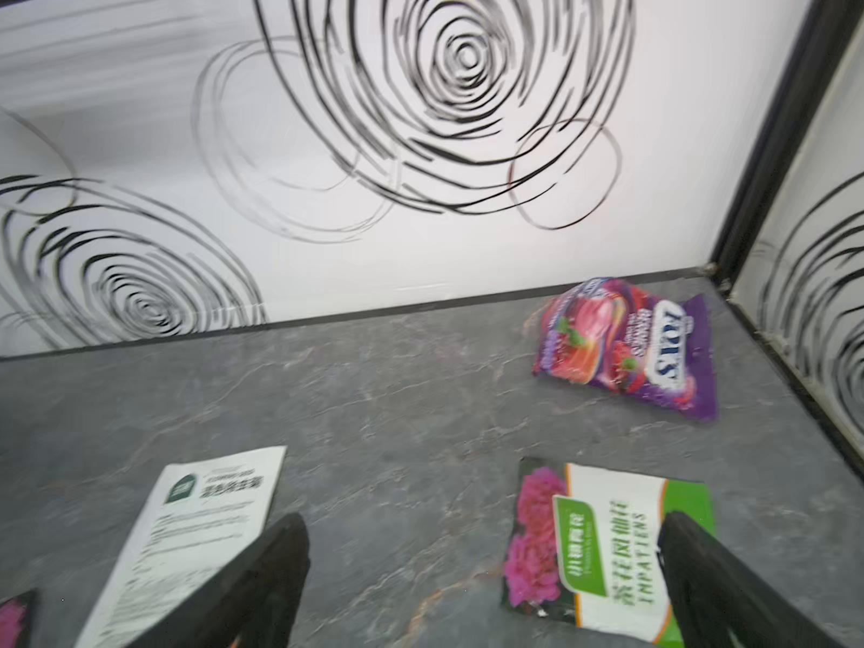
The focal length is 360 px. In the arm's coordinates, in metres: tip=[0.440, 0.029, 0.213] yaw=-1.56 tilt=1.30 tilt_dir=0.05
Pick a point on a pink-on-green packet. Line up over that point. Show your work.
Pink-on-green packet: pixel (606, 546)
Going straight down, the gripper lands: below the picture
Error right in the picture ≈ 0.062 m
Error up in the picture ≈ 0.057 m
Picture right, in the arm's axes = (cos(yaw), sin(yaw)) = (cos(-1.56), sin(-1.56)) = (0.011, -1.000)
Picture up, in the arm's axes = (-sin(yaw), cos(yaw)) = (1.000, 0.011)
Move = error right × picture right + error up × picture up = 0.062 × (0.011, -1.000) + 0.057 × (1.000, 0.011) = (0.058, -0.061) m
Goal = tip + move = (0.440, 0.029) + (0.058, -0.061) = (0.498, -0.032) m
Length of the move = √(0.058² + (-0.061)²) = 0.084 m
Lined up before moving (within 0.02 m)? 0.084 ≥ 0.02, so no
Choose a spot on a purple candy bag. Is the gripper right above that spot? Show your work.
Purple candy bag: pixel (630, 346)
Going straight down, the gripper lands: below the picture
Error right in the picture ≈ 0.116 m
Error up in the picture ≈ 0.211 m
Picture right, in the arm's axes = (cos(yaw), sin(yaw)) = (cos(-1.56), sin(-1.56)) = (0.011, -1.000)
Picture up, in the arm's axes = (-sin(yaw), cos(yaw)) = (1.000, 0.011)
Move = error right × picture right + error up × picture up = 0.116 × (0.011, -1.000) + 0.211 × (1.000, 0.011) = (0.212, -0.114) m
Goal = tip + move = (0.440, 0.029) + (0.212, -0.114) = (0.652, -0.085) m
Length of the move = √(0.212² + (-0.114)²) = 0.241 m
Lined up (within 0.02 m)? 0.241 ≥ 0.02, so no
